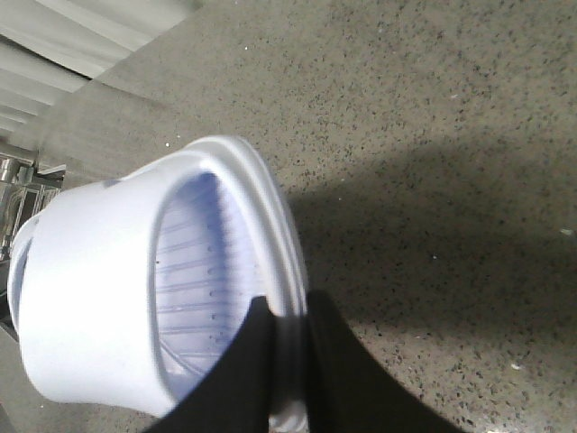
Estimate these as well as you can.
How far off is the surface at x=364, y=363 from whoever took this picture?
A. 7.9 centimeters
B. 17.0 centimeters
A
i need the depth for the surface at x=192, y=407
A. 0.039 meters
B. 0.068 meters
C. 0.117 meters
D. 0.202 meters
B
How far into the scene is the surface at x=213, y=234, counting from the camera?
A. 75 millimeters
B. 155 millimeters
B
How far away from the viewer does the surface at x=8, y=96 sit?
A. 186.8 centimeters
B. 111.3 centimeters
B
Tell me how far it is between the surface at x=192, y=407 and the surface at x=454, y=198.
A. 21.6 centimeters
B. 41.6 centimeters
A
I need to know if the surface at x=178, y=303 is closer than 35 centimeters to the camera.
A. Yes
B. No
A
